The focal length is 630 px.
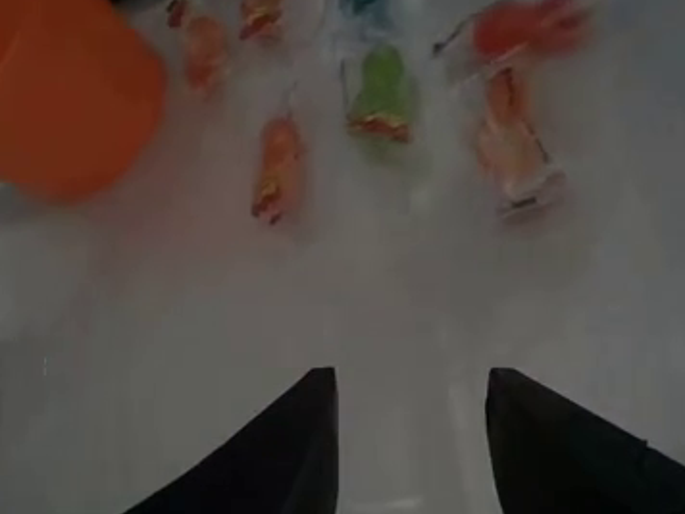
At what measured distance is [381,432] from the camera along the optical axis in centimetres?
23.0

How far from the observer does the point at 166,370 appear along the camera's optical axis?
288 mm

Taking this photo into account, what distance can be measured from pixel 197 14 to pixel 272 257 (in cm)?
15.8

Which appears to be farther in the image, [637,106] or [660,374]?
[637,106]

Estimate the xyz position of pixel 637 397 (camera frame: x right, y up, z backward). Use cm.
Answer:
(9.4, -4.5, -19.4)

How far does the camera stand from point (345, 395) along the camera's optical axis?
0.242m

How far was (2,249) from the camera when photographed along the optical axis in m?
0.374

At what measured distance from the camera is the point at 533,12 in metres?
0.258

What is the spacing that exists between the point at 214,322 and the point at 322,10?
16.4 cm

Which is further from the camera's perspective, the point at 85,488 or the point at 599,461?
the point at 85,488

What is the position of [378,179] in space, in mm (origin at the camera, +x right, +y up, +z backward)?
(15, 32, -269)

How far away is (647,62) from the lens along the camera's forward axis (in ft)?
0.758

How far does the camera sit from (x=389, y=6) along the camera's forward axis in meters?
0.298

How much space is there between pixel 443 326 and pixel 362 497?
0.070m

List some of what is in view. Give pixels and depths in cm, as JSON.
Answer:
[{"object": "candy", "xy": [380, 93], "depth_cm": 27.6}]

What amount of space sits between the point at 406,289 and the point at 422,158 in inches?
2.23

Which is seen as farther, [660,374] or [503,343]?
[503,343]

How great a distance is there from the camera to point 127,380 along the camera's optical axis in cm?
29.7
